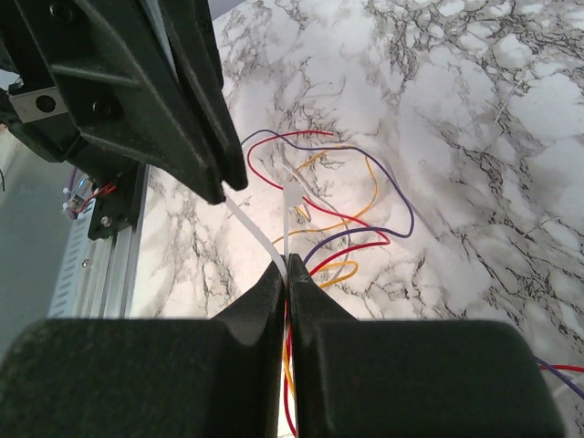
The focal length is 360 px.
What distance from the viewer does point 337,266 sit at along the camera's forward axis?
0.811 feet

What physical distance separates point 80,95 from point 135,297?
245 mm

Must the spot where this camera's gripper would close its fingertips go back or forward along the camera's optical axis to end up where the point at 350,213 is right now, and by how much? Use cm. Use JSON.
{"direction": "forward", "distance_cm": 11.5}

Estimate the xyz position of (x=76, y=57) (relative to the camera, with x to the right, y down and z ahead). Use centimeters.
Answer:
(-7.0, -5.3, 11.4)

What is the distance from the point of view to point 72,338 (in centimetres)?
3.2

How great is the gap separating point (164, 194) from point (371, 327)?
38.5 cm

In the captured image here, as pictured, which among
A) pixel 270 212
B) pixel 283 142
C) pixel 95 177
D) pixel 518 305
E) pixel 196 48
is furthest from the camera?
pixel 95 177

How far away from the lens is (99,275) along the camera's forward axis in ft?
1.22

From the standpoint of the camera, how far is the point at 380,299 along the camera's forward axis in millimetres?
222

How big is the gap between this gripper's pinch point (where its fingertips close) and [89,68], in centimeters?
9.5

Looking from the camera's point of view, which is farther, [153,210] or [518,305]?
[153,210]

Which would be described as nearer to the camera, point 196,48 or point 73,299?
point 196,48

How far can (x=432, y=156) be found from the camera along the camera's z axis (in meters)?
0.26

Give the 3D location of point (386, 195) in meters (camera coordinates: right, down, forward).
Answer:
(0.066, -0.018, 0.258)

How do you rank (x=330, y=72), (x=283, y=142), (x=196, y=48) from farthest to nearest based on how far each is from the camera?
(x=330, y=72), (x=283, y=142), (x=196, y=48)

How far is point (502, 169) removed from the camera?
0.23 meters

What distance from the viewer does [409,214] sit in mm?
242

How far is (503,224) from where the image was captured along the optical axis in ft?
0.69

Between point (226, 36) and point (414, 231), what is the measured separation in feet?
1.43

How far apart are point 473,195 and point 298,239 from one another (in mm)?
124

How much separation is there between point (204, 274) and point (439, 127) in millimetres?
219

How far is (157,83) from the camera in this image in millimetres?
94

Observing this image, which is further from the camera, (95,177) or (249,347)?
(95,177)

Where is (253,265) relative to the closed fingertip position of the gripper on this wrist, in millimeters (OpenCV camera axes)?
(-26, 17, 132)

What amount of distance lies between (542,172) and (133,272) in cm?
34.4

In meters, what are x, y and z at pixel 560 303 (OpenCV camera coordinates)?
(0.135, 0.042, 0.179)

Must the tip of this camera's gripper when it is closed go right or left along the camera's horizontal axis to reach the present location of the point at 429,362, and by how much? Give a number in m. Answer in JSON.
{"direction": "right", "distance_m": 0.017}
